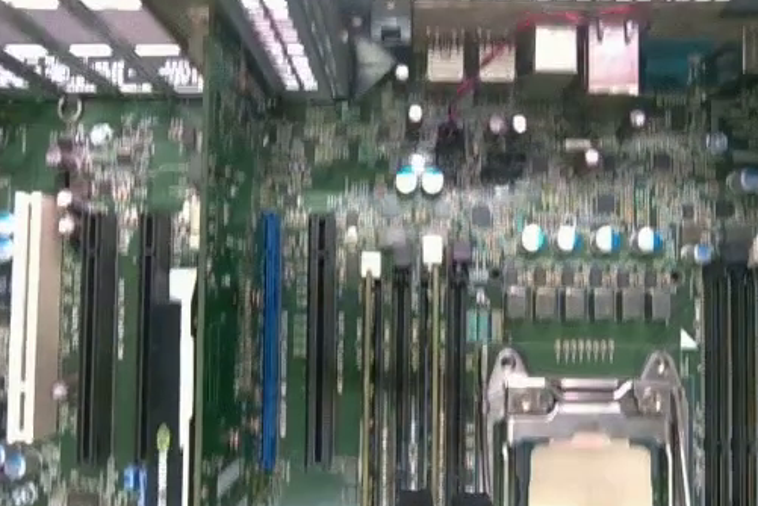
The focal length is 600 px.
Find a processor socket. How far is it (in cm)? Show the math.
Location: (586, 485)
Edge pixels: (483, 462), (689, 468)
Size in the image = √((689 - 483)² + (468 - 462)²) = 206 px
Real size ≈ 7.3 cm
Depth = focal length · real size / size in the image = 600 · 7.3 / 206 = 21.3 cm
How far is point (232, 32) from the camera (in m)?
0.167
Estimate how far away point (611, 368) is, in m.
0.217
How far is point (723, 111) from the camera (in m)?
0.223
